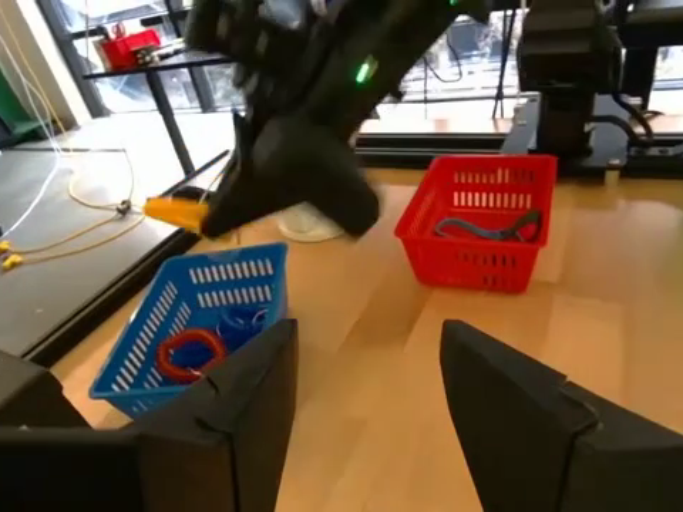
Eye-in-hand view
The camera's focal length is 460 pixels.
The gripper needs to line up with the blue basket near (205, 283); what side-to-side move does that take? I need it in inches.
left by 4.7 inches
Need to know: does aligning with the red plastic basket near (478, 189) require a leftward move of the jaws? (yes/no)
no
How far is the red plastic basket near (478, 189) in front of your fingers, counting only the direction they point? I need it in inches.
14.4 inches
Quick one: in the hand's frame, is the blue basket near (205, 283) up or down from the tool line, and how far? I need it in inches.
down by 4.1 inches
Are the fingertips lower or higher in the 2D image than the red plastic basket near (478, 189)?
lower
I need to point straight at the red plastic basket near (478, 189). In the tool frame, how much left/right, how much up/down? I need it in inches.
right by 5.6 inches, down by 1.4 inches
